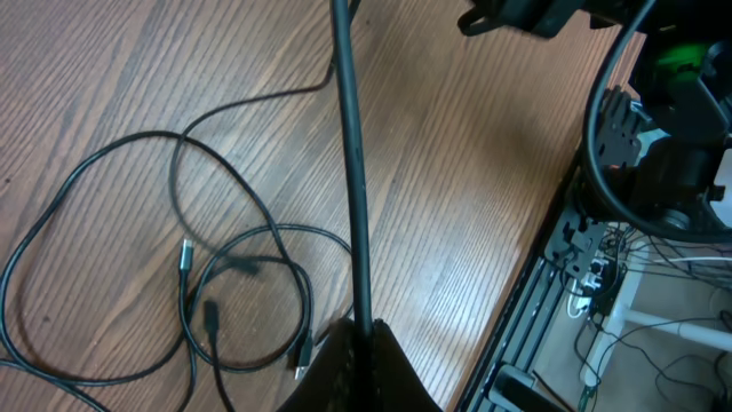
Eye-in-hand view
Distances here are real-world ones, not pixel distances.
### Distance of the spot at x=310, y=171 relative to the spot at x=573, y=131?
Approximately 34.7 centimetres.

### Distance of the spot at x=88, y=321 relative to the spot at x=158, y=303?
Approximately 5.7 centimetres.

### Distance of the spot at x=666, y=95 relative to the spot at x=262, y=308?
Approximately 35.4 centimetres.

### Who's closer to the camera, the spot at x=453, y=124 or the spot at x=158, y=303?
The spot at x=158, y=303.

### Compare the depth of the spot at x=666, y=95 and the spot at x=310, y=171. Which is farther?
The spot at x=310, y=171.

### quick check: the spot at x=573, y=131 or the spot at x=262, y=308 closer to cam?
The spot at x=262, y=308.

